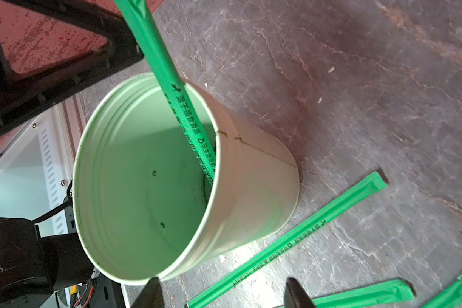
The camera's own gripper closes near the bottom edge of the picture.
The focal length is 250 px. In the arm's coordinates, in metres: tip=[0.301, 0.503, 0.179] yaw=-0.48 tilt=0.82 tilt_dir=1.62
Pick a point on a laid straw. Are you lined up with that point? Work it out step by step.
Laid straw: pixel (389, 292)
Where the gripper would land if lowered straight down: (309, 246)
Gap right in the image ≈ 0.058 m
Gap up in the image ≈ -0.027 m
Image right, in the arm's axes = (cos(yaw), sin(yaw)) = (cos(-0.48), sin(-0.48)) = (0.887, -0.462)
Image up, in the arm's axes = (-sin(yaw), cos(yaw)) = (0.462, 0.887)
Move = gap right × image right + gap up × image up = 0.058 × (0.887, -0.462) + (-0.027) × (0.462, 0.887) = (0.039, -0.051) m
New position = tip + move = (0.301, 0.503) + (0.039, -0.051) = (0.340, 0.452) m
Length of the move = √(0.039² + (-0.051)²) = 0.064 m
Lined up (within 0.02 m)? 0.064 ≥ 0.02, so no
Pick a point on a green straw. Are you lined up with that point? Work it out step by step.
Green straw: pixel (371, 183)
Where the gripper would land if lowered straight down: (309, 246)
Gap right in the image ≈ 0.054 m
Gap up in the image ≈ 0.051 m
Image right, in the arm's axes = (cos(yaw), sin(yaw)) = (cos(-0.48), sin(-0.48)) = (0.887, -0.462)
Image up, in the arm's axes = (-sin(yaw), cos(yaw)) = (0.462, 0.887)
Move = gap right × image right + gap up × image up = 0.054 × (0.887, -0.462) + 0.051 × (0.462, 0.887) = (0.071, 0.020) m
New position = tip + move = (0.301, 0.503) + (0.071, 0.020) = (0.372, 0.523) m
Length of the move = √(0.071² + 0.020²) = 0.074 m
Lined up (within 0.02 m)? 0.074 ≥ 0.02, so no
